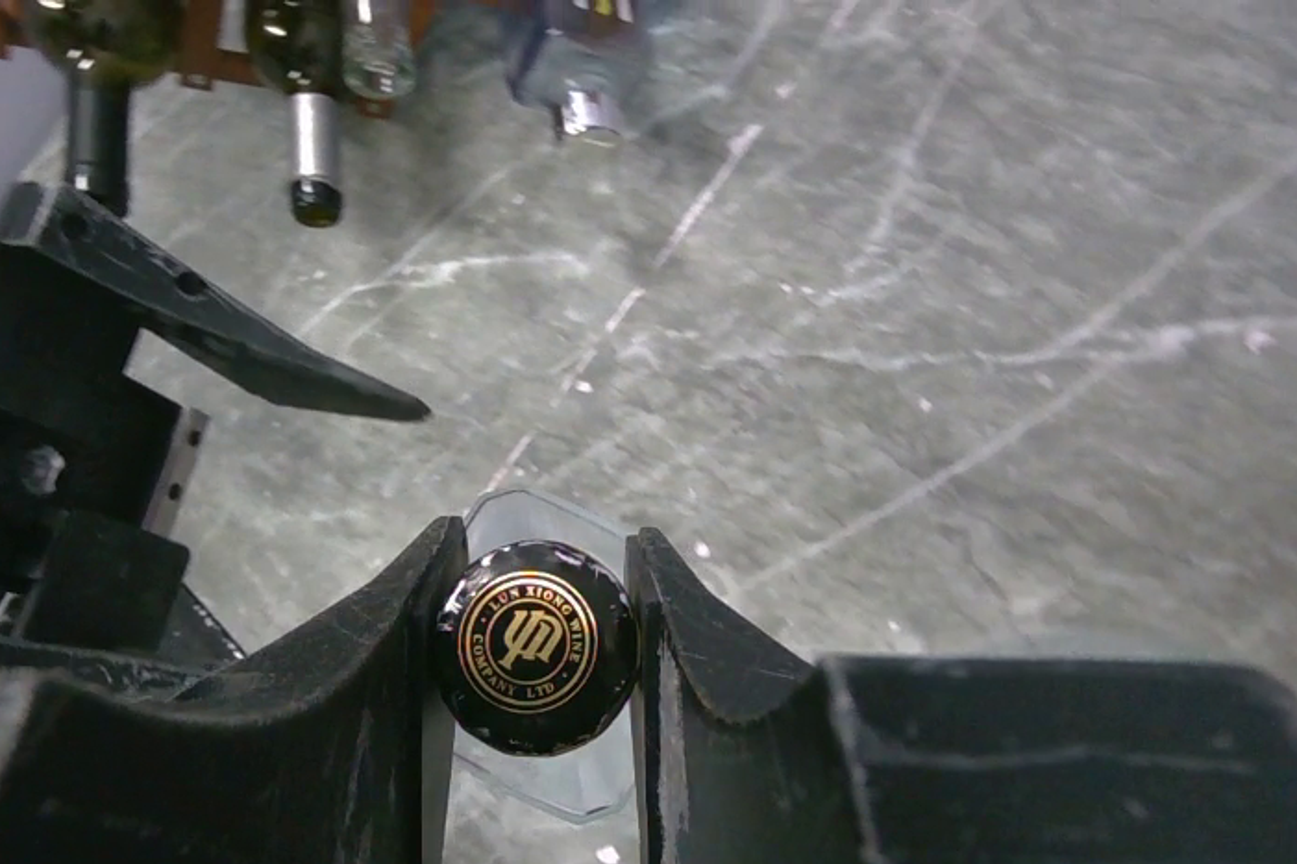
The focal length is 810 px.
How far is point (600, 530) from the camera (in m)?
0.434
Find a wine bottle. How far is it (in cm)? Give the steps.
Location: (378, 47)
Edge pixels: (344, 50), (410, 48)
Size in the image = √((410 - 344)² + (50 - 48)²) = 66 px
Actual size ≈ 3.0 cm
Distance from the camera = focal length · actual size / size in the image = 810 · 3.0 / 66 = 36.8 cm
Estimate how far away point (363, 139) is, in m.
0.538
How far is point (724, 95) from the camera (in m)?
0.460
